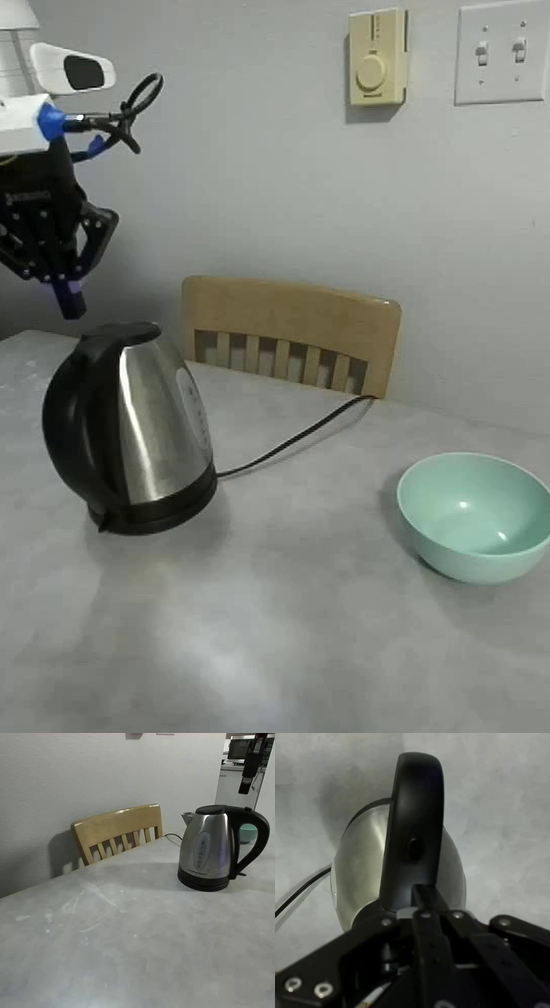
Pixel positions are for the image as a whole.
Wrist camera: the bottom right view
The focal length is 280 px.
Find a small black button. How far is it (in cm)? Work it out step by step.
Location: (416, 849)
Edges: (414, 838), (417, 860)
Size in the image = √((417 − 414)² + (860 − 838)²) = 22 px
Actual size ≈ 1.6 cm
Depth = focal length × actual size / size in the image = 280 × 1.6 / 22 = 20.4 cm
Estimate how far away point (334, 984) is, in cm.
8.7
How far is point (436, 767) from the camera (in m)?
0.209
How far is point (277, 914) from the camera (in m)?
0.492
